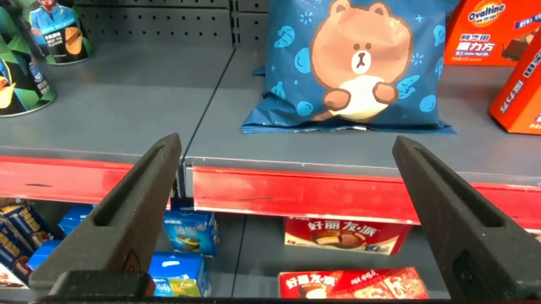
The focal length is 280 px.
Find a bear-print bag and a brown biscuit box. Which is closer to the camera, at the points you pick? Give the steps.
Bear-print bag: at (353, 62), depth: about 24.5 cm
Brown biscuit box: at (363, 236), depth: about 61.8 cm
Depths: 24.5 < 61.8
Closer: bear-print bag
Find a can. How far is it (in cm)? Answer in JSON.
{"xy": [51, 18], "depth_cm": 37.9}
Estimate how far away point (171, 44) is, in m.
0.48
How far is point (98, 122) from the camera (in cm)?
29.7
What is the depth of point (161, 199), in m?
0.10
